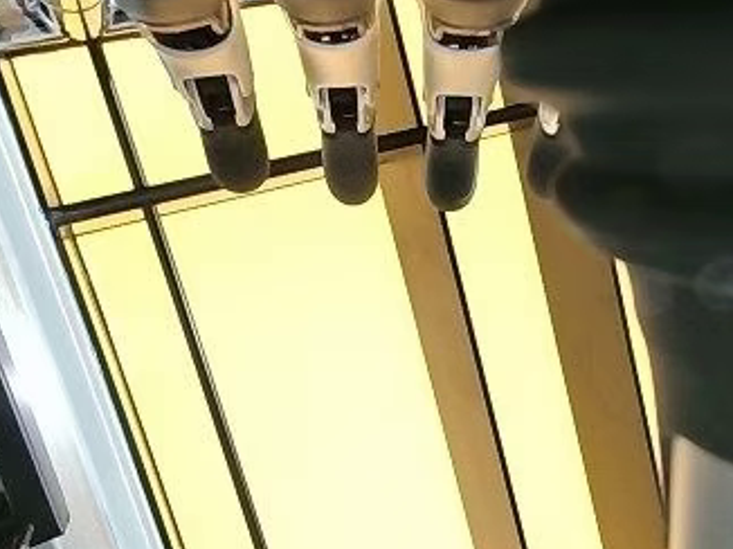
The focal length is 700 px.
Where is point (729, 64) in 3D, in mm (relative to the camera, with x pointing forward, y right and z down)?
(55, 28, -16)

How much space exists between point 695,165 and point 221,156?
12.2 centimetres

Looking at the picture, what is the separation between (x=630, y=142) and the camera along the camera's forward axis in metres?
0.063

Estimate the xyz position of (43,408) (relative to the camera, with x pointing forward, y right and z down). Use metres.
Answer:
(0.423, -0.192, 0.080)

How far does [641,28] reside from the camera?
0.058 metres

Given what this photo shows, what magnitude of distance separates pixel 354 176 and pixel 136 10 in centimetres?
8.9

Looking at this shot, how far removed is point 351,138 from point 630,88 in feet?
0.392

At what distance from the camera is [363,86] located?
159 mm

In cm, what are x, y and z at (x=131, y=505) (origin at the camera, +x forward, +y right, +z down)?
(45.3, -15.3, 15.1)

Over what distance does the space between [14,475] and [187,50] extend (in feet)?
1.087

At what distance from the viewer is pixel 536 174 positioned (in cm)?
8.3

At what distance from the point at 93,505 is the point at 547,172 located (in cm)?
43.2

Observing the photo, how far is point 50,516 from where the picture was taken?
0.384m

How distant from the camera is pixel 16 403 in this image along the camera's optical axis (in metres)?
0.380

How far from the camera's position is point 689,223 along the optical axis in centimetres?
6.1

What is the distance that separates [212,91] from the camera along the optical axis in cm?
14.4

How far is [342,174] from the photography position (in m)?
0.189
